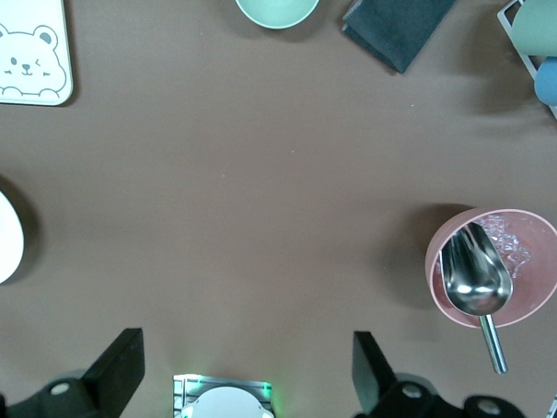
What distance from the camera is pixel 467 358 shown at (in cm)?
68.5

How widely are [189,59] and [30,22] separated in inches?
9.09

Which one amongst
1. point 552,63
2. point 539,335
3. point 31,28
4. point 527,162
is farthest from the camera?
point 539,335

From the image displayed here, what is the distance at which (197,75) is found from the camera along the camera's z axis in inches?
21.03

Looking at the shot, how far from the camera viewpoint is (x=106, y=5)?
1.658ft

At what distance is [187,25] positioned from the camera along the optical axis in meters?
0.51

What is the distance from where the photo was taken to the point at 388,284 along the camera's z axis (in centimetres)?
63.8

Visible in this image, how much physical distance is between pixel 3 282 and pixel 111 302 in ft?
0.65

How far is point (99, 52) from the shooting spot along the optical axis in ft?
1.72

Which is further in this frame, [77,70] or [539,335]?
[539,335]

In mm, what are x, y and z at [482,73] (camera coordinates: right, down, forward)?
(307, -204, 533)

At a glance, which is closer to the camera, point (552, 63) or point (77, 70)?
point (552, 63)

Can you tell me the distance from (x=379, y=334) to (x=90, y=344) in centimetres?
55.4

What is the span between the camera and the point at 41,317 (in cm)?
66.0

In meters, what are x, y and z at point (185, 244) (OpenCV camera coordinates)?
(-0.161, 0.061, 0.616)

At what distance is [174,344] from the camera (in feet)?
2.22

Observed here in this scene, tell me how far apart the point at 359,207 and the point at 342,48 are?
0.25 m

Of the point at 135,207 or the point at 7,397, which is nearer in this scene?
the point at 135,207

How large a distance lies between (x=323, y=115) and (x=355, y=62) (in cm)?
8.9

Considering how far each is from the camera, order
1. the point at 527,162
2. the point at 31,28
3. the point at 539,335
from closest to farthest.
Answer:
the point at 31,28 < the point at 527,162 < the point at 539,335

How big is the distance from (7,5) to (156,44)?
0.699ft

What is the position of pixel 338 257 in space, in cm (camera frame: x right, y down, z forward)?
(10.4, 8.4, 62.3)

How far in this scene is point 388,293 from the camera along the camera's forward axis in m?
0.64
